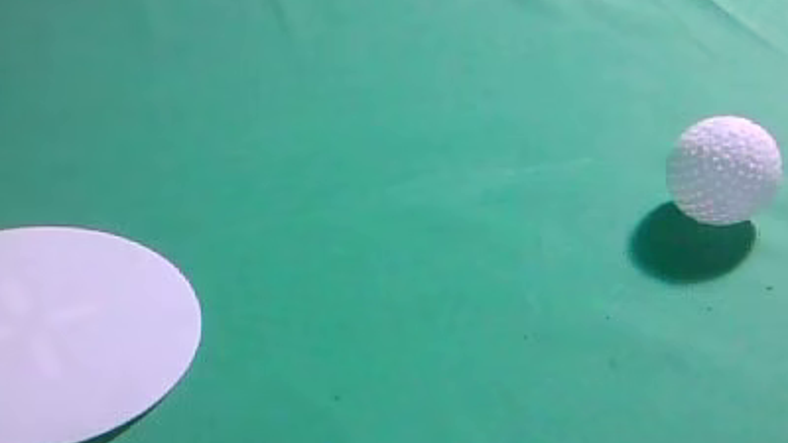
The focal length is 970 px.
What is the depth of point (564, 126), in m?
0.44
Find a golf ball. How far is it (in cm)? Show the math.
Pixel: (725, 168)
Opposite edges: (724, 117), (724, 225)
Size in pixels = 225 - 117 = 108 px
True size ≈ 3.9 cm
Distance = focal length * true size / size in pixels = 970 * 3.9 / 108 = 35.0 cm
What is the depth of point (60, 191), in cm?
42.4
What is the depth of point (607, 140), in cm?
42.5
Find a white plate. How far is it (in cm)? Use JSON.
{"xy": [20, 337], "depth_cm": 33.8}
